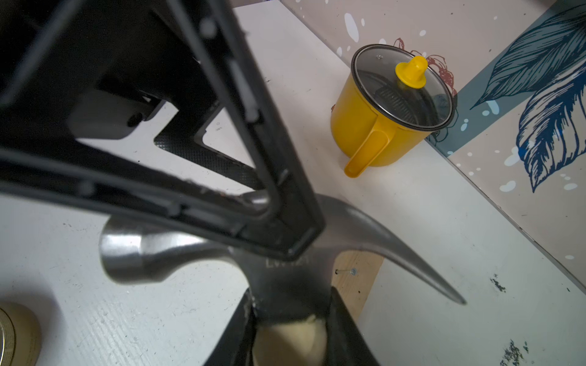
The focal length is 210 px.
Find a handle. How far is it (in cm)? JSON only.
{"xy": [379, 138], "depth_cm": 27.7}
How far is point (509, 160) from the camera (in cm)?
40.8
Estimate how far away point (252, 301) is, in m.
0.078
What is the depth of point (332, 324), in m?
0.073
